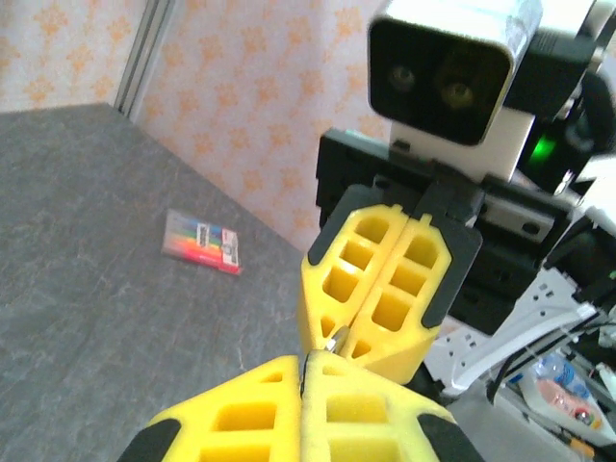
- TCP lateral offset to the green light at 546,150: 0.14 meters right
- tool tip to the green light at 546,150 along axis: 0.15 meters
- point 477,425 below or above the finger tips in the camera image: below
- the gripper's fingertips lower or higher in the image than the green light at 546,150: lower
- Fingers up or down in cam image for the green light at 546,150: up
